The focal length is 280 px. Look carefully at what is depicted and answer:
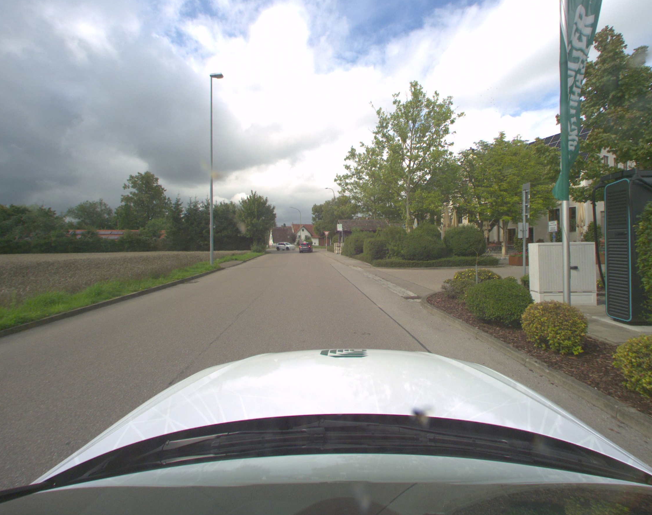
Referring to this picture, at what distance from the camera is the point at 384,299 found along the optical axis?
7.46 meters

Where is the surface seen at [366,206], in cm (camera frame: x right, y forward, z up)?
(540, 3685, 672)

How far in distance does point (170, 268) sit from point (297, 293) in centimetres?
1013

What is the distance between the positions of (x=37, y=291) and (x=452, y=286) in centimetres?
1090

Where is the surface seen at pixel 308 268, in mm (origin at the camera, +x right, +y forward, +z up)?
(-1006, 17623, -624)

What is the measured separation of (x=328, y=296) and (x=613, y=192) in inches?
251

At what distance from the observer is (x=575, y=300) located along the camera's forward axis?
5662 mm

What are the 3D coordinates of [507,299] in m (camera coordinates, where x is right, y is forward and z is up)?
(2.85, 4.33, -0.64)

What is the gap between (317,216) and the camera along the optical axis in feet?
198

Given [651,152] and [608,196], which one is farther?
[651,152]

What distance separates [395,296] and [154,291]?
8291mm

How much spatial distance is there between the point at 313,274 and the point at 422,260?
5.92m

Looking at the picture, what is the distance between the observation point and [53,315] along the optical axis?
21.4 feet

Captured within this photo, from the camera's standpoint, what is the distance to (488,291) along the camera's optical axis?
14.8 feet

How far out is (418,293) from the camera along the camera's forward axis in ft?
27.1

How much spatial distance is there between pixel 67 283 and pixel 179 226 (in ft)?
128

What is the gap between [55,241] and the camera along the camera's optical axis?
41.4 metres

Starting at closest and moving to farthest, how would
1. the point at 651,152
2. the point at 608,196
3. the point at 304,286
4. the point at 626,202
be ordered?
1. the point at 626,202
2. the point at 608,196
3. the point at 651,152
4. the point at 304,286

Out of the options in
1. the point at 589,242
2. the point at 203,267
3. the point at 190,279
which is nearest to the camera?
the point at 589,242

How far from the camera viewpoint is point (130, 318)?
6.50 m

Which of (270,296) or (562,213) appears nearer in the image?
(562,213)

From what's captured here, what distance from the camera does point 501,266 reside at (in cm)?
1442

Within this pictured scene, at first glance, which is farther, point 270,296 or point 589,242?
point 270,296
